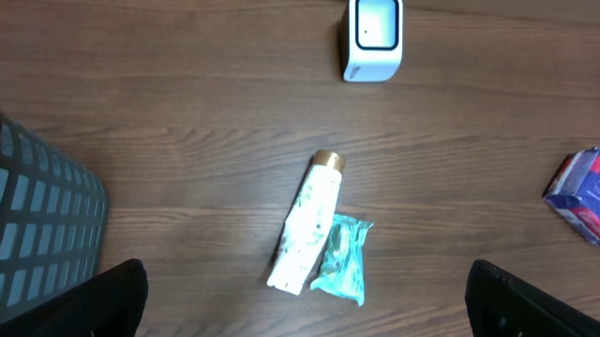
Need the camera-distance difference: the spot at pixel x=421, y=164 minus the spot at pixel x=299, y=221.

85 mm.

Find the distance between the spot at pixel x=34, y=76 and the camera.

451 mm.

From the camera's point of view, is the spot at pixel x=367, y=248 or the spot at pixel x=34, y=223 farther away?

The spot at pixel x=367, y=248.

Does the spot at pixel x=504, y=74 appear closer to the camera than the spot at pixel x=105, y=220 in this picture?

No.

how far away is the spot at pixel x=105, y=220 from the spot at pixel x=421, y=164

493 mm.

